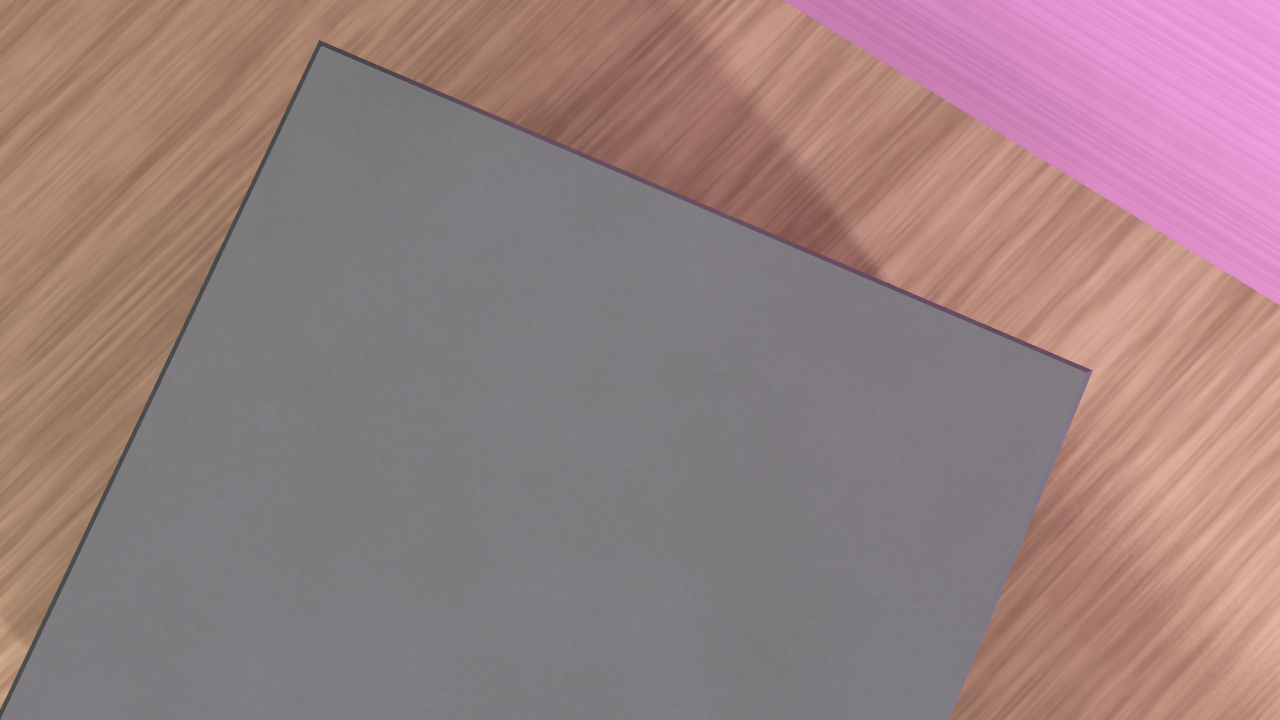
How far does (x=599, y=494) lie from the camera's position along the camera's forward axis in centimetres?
29.6

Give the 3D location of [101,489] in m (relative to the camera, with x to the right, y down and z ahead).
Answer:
(-0.089, 0.021, 0.371)

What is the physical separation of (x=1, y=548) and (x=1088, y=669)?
17.9 cm

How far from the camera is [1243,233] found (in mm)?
355

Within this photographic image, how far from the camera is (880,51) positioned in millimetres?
379

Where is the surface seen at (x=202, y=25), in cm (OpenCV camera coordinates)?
(-7.5, -5.7, 38.4)

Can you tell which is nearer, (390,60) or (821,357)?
(821,357)

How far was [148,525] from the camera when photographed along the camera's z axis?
0.296 metres

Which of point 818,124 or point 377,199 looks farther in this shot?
point 818,124

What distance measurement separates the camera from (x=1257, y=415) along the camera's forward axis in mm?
373

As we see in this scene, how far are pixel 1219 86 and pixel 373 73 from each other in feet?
0.381

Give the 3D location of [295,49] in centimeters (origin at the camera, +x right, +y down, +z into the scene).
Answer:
(-5.9, -5.3, 38.3)

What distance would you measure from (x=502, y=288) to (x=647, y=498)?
1.35 inches

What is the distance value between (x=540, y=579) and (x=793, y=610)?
1.31 inches

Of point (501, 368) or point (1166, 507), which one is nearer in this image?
point (501, 368)

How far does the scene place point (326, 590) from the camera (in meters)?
0.294

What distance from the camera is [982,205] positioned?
0.379 metres

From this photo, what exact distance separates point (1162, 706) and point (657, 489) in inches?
4.52

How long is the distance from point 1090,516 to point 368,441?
0.437 feet

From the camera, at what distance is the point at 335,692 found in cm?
29.2

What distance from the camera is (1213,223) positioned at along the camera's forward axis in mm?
359
